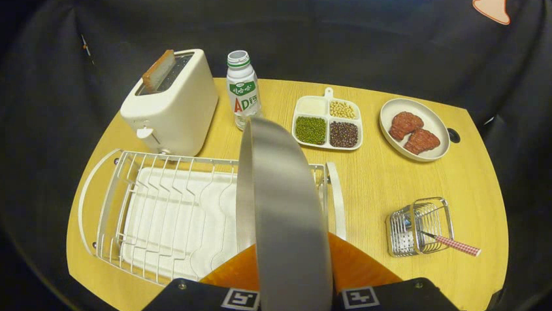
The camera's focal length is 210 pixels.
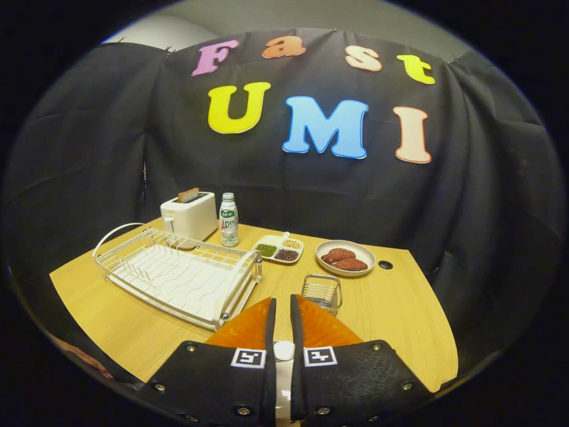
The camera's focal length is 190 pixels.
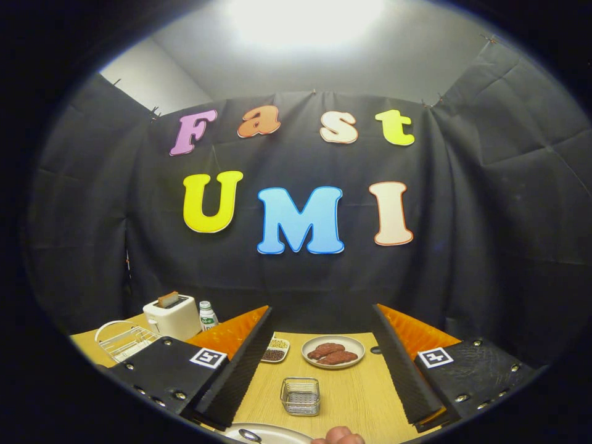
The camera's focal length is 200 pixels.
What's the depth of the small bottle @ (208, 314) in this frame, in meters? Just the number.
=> 0.515
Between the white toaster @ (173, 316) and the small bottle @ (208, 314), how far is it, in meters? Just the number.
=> 0.122
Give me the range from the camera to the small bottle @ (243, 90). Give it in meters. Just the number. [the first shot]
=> 0.351
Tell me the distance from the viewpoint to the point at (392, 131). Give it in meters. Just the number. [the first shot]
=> 0.431
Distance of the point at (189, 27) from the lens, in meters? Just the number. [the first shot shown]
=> 0.453
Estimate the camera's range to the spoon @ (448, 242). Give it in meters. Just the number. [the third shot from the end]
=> 0.205
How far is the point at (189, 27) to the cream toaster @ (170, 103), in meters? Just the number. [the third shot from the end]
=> 0.355
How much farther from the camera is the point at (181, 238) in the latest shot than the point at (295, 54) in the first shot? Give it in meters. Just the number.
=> 0.287
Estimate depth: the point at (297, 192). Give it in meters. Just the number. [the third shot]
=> 0.791
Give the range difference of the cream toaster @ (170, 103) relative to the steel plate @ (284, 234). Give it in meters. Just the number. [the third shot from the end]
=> 0.215
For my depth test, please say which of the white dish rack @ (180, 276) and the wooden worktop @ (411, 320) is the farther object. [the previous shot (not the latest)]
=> white dish rack
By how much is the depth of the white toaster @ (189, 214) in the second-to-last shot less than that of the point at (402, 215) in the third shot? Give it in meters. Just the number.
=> 0.190
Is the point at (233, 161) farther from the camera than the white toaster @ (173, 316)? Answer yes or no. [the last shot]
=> yes
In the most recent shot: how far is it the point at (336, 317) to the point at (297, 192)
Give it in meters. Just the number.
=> 0.598
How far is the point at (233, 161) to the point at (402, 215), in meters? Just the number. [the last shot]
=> 0.761
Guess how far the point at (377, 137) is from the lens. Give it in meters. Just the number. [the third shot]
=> 0.787
